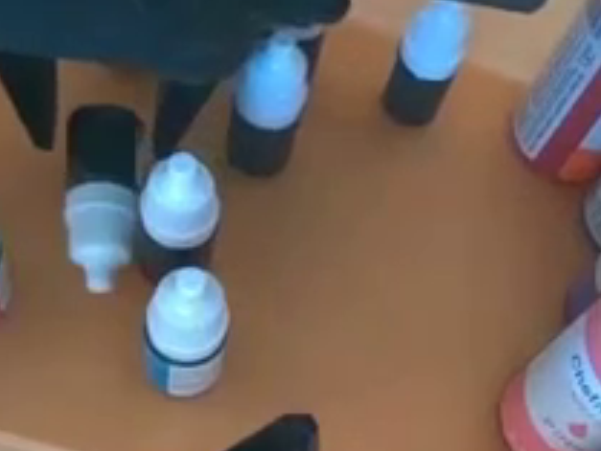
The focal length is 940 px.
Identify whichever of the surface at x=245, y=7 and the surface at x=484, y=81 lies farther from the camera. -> Out of the surface at x=245, y=7 and the surface at x=484, y=81, the one further from the camera is the surface at x=484, y=81.
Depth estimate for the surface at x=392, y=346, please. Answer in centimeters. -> The surface at x=392, y=346 has a depth from the camera of 25.3 cm.
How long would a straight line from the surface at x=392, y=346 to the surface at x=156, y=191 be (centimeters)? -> The real-world distance between the surface at x=392, y=346 and the surface at x=156, y=191 is approximately 7.7 cm.
